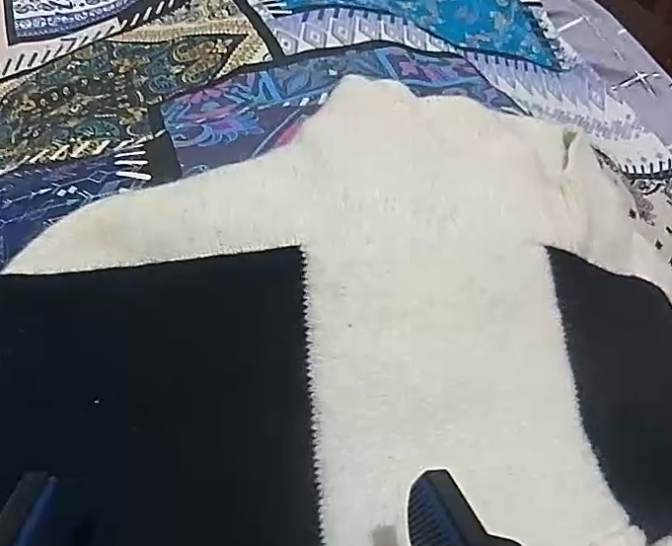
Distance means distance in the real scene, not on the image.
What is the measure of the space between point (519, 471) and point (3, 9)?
467 mm

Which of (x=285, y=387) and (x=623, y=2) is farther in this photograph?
(x=623, y=2)

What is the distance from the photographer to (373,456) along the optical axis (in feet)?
0.518

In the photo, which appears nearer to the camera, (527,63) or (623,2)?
(527,63)

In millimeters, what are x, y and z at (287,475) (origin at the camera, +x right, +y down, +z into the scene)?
(-11, 51, 147)

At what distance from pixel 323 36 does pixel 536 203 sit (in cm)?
16.7

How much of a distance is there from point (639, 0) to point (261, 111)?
2.337 metres

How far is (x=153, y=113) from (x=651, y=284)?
0.261m

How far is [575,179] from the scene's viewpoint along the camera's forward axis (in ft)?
0.942

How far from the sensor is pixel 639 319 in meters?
0.226

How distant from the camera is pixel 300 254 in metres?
0.194

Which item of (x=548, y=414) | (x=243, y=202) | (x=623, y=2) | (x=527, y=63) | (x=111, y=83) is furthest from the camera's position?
(x=623, y=2)

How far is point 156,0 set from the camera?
1.335 ft

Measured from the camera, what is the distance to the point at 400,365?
0.589ft

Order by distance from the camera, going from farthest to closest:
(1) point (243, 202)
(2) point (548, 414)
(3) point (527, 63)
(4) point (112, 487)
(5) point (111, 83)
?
(3) point (527, 63)
(5) point (111, 83)
(1) point (243, 202)
(2) point (548, 414)
(4) point (112, 487)

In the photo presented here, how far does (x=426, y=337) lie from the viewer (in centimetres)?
18.9

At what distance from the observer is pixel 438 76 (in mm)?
340

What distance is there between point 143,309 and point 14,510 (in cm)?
8.4

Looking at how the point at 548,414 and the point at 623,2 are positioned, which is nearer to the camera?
the point at 548,414

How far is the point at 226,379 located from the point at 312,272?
0.049 metres

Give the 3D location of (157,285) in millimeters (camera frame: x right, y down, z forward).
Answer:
(-52, 3, 173)

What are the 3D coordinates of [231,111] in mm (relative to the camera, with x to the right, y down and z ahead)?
(-51, -82, 296)

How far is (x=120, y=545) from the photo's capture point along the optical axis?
123mm
